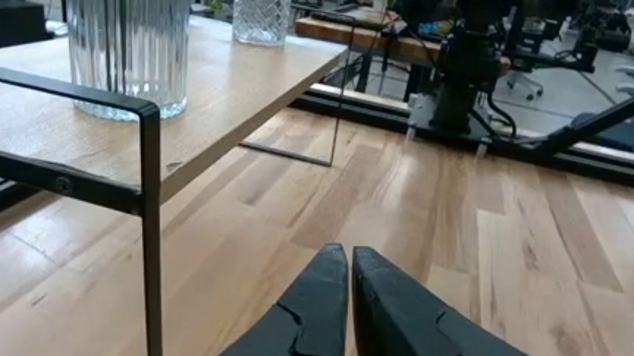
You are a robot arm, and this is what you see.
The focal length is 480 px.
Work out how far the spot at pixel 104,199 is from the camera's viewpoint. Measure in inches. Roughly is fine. About 7 in.
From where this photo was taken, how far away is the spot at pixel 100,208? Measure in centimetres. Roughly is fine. I'd say 44 cm.
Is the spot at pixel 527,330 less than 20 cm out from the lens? no
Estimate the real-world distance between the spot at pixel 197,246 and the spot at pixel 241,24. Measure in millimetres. About 221 mm.
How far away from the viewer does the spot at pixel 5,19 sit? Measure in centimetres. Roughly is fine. I'd estimate 297 cm.
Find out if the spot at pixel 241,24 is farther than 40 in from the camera no
